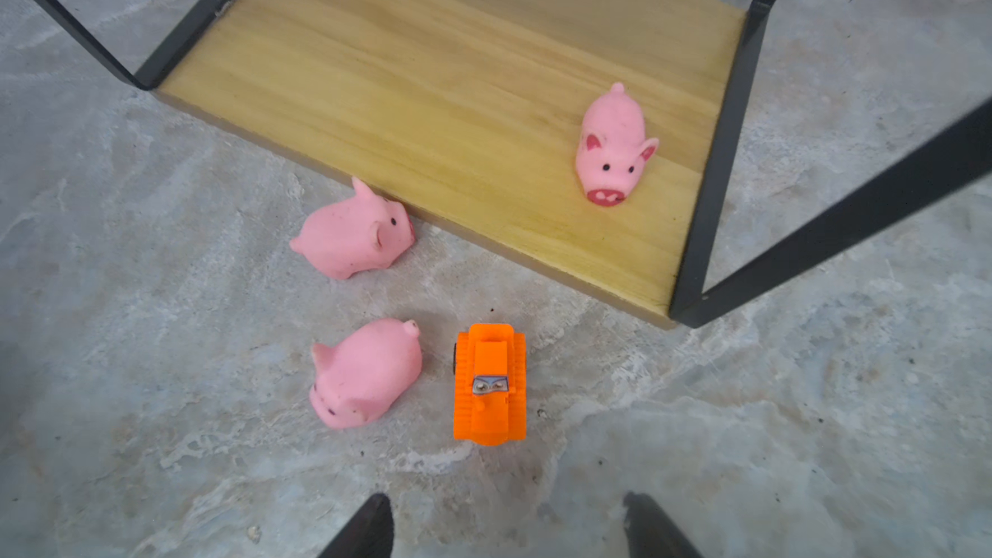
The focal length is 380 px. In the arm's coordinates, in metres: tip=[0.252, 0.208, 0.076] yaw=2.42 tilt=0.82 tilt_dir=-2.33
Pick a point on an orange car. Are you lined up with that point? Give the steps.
Orange car: at (491, 383)
Where the gripper would land if lowered straight down: (498, 487)
Offset right in the image ≈ -0.003 m
Offset up in the image ≈ 0.036 m
Image right, in the arm's axes = (cos(yaw), sin(yaw)) = (cos(2.42), sin(2.42)) = (-0.751, 0.661)
Image up, in the arm's axes = (-sin(yaw), cos(yaw)) = (-0.661, -0.751)
Move = offset right · image right + offset up · image up = -0.003 · (-0.751, 0.661) + 0.036 · (-0.661, -0.751) = (-0.022, -0.029) m
New position = tip + move = (0.252, 0.208) + (-0.022, -0.029) = (0.230, 0.179) m
Distance to move = √((-0.022)² + (-0.029)²) = 0.036 m
Lined up (within 0.02 m)? 0.036 ≥ 0.02, so no
